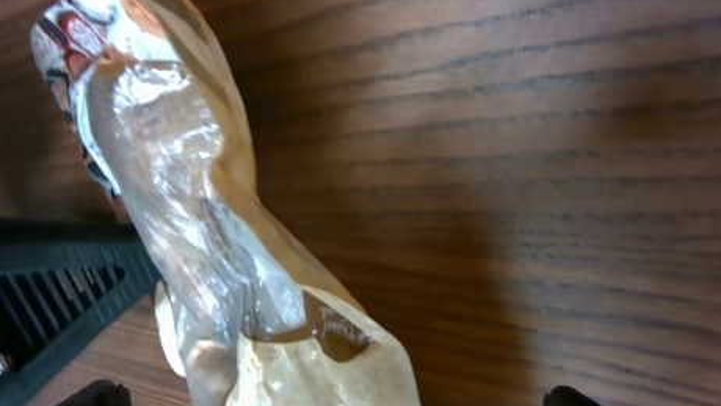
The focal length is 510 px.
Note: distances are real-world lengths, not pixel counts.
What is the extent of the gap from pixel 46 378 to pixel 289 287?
0.363 feet

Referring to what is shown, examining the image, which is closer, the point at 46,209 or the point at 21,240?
the point at 21,240

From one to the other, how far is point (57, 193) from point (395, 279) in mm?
160

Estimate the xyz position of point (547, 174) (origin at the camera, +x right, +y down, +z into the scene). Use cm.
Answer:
(5.1, -0.8, 14.1)

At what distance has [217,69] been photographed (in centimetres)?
13.3

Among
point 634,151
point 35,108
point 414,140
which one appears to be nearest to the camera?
point 634,151

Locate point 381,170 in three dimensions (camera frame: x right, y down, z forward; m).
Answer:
(0.007, -0.010, 0.160)

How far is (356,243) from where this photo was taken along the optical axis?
0.172 m

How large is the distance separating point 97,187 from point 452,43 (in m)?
0.157

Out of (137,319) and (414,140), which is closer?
(414,140)

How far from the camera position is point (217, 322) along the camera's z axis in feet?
0.479

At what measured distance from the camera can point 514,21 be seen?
0.132 metres

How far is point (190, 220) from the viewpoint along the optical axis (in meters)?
0.138

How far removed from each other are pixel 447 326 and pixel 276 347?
0.061 metres

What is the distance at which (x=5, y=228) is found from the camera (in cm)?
17.2

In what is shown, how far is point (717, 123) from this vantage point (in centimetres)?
12.2

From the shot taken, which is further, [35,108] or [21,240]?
[35,108]

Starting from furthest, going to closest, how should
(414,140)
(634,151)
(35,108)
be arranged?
(35,108)
(414,140)
(634,151)

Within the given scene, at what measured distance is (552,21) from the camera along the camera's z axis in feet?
0.423

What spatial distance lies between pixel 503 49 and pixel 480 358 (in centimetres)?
9.7

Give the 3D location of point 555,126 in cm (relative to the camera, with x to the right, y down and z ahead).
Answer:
(5.1, -2.0, 13.6)

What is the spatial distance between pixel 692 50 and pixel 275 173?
0.122 m

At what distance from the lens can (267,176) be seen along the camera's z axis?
177mm
